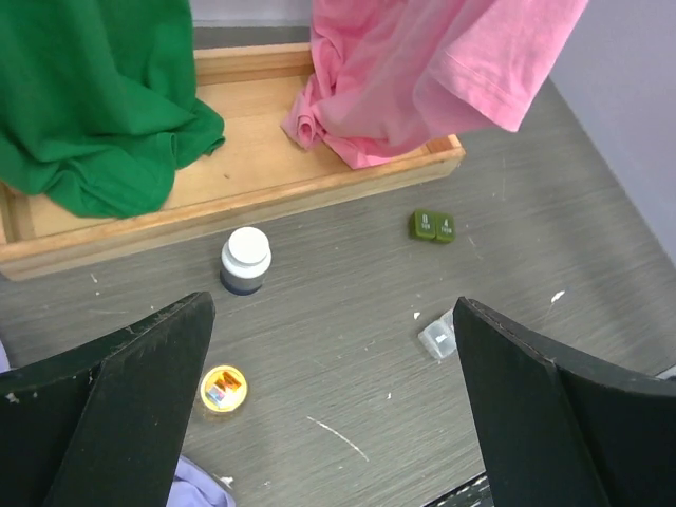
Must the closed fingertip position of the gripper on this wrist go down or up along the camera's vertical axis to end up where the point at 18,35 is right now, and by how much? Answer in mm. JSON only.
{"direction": "up", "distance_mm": 171}

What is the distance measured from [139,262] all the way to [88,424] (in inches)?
16.26

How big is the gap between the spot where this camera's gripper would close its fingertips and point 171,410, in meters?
0.063

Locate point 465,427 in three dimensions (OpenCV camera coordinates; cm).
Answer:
(14.8, 20.0, 47.9)

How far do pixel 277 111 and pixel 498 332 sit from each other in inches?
21.20

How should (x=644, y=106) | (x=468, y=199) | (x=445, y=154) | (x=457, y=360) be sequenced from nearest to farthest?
(x=457, y=360) < (x=445, y=154) < (x=468, y=199) < (x=644, y=106)

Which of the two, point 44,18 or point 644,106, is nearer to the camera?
point 44,18

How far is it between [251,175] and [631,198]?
0.679 meters

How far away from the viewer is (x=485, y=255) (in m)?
0.592

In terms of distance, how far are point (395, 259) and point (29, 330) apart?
407 millimetres

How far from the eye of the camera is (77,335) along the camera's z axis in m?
0.402

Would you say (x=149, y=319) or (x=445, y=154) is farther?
(x=445, y=154)

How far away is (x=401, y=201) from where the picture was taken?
1.929 ft

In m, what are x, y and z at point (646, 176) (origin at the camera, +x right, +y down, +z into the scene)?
(0.563, -0.143, 0.746)

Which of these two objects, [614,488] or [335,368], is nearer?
[614,488]

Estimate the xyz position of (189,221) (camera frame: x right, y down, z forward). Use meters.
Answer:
(-0.158, -0.036, 0.439)

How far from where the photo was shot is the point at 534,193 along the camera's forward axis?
2.210 feet

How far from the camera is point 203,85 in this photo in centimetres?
56.5

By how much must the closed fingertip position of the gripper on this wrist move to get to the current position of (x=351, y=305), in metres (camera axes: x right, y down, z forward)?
(0.018, 0.044, 0.350)

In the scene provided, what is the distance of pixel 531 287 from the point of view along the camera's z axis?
23.32 inches

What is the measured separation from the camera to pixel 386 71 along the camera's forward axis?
0.404 meters

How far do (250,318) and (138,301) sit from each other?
11.7 cm

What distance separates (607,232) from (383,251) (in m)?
0.418

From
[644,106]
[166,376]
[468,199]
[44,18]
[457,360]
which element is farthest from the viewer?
[644,106]

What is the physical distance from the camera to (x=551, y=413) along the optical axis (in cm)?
8.3

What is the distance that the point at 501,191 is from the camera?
65.3 centimetres

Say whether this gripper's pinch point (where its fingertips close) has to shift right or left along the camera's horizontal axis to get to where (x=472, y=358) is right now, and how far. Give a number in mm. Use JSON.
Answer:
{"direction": "right", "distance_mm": 44}
